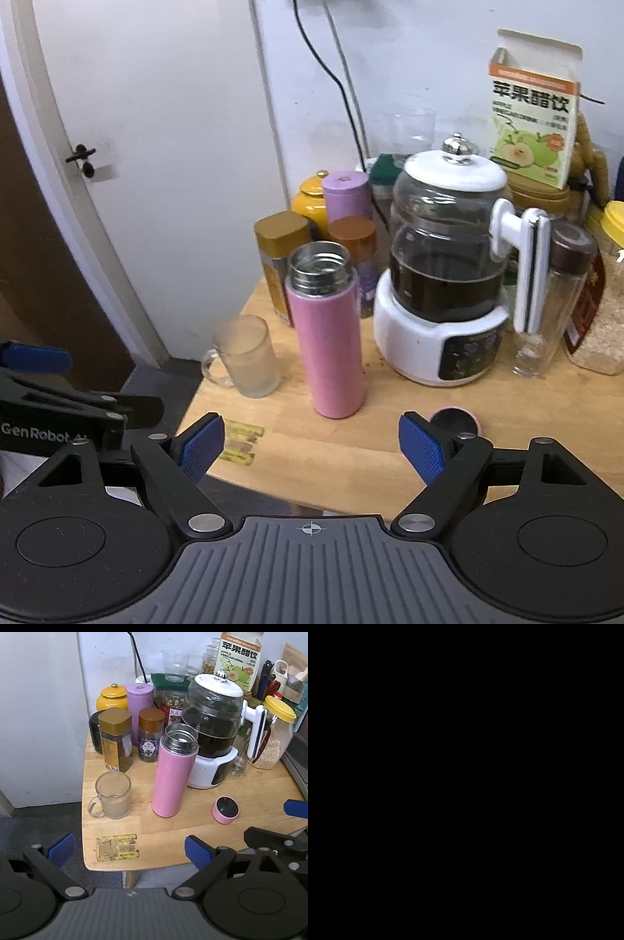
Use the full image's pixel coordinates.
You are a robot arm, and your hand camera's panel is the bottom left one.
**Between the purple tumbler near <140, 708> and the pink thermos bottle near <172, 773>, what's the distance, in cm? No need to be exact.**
Approximately 23 cm

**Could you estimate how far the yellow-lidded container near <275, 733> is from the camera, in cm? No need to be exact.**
Approximately 40 cm

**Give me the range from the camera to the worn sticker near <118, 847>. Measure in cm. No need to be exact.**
Approximately 37 cm

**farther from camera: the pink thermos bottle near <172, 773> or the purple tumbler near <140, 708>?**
The purple tumbler

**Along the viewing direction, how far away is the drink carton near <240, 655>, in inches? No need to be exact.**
Approximately 12 in

